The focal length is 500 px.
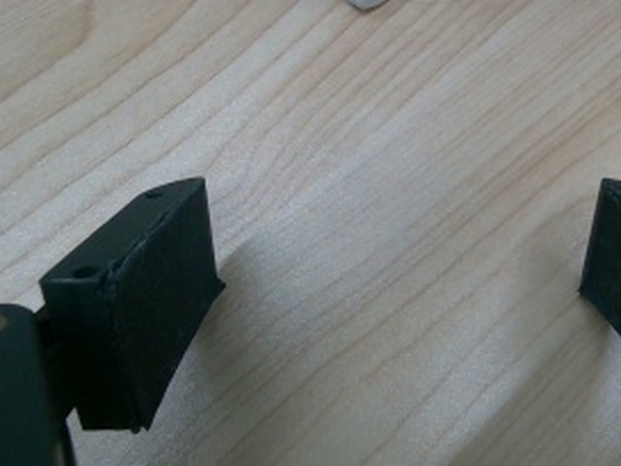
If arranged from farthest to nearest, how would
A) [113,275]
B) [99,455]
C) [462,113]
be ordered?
[462,113], [99,455], [113,275]

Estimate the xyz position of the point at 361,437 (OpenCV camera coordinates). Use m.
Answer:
(0.010, 0.038, 0.091)

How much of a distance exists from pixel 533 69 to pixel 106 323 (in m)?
0.112

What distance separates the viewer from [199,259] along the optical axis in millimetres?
88

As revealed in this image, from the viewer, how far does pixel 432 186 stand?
11.0cm

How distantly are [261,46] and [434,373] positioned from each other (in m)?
0.091

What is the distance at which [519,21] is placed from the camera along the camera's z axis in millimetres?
126

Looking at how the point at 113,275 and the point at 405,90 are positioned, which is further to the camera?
the point at 405,90

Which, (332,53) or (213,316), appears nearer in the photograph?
(213,316)

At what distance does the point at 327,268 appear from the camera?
0.105 m

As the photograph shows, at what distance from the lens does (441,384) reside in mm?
93

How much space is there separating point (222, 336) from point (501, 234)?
0.062 metres

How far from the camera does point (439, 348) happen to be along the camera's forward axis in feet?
0.315

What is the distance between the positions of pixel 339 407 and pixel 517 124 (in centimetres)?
7.7

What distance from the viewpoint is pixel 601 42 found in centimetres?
12.2

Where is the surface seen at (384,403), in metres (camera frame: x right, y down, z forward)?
(0.014, 0.032, 0.093)

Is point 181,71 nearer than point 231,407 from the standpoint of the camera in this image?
No

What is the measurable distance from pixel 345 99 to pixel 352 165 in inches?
0.74

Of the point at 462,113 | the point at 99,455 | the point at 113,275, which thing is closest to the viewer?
the point at 113,275

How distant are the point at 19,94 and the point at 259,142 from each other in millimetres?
62

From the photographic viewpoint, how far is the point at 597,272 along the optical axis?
9.1 centimetres

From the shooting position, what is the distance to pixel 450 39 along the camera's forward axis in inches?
4.95

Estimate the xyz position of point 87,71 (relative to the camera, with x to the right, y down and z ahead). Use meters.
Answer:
(-0.055, -0.041, 0.131)
